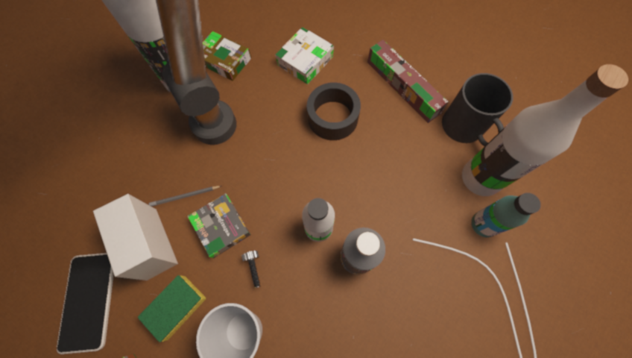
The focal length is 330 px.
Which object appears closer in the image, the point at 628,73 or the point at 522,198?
the point at 522,198

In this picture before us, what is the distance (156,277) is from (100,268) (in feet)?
0.324

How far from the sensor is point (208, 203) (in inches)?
23.37

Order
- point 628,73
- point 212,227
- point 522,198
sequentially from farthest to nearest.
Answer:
point 628,73, point 212,227, point 522,198

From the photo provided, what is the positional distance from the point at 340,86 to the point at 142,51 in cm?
36.2

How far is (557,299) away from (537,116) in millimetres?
328

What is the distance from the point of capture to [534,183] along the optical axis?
2.047ft

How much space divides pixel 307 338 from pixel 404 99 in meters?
0.491

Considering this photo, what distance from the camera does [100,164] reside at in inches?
25.66

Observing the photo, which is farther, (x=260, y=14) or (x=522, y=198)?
(x=260, y=14)

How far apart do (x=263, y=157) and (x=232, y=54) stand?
237 mm

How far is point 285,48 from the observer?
0.698 meters

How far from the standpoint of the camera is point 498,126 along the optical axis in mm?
565

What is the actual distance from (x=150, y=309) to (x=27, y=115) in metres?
0.504

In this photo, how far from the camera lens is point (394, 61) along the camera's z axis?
0.668 meters

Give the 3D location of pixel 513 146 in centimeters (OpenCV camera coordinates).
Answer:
(27.8, -4.6, 46.8)

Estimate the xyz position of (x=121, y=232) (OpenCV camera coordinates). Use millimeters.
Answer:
(-297, 81, 506)

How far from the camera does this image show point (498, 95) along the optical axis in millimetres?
601

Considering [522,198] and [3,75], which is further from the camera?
[3,75]

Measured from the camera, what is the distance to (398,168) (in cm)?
63.9

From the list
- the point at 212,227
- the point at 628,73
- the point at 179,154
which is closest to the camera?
the point at 212,227

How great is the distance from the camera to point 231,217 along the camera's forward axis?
0.584 m

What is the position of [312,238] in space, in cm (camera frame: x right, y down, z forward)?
(-0.6, 10.2, 57.1)
